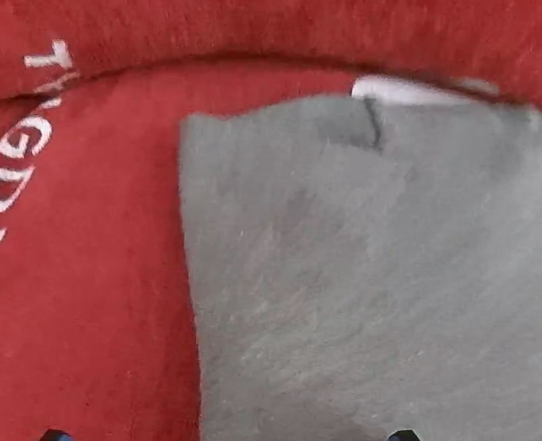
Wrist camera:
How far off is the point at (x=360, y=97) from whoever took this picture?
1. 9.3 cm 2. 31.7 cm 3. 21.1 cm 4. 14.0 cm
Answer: 3. 21.1 cm
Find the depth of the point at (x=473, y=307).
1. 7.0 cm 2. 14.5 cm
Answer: 2. 14.5 cm
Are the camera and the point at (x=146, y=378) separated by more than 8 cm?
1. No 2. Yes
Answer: 2. Yes
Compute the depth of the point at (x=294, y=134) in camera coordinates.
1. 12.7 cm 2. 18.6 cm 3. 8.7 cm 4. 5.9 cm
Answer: 2. 18.6 cm
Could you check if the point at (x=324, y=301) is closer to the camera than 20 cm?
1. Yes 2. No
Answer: 1. Yes
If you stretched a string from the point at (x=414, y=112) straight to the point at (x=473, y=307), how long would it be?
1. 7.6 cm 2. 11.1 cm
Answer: 2. 11.1 cm
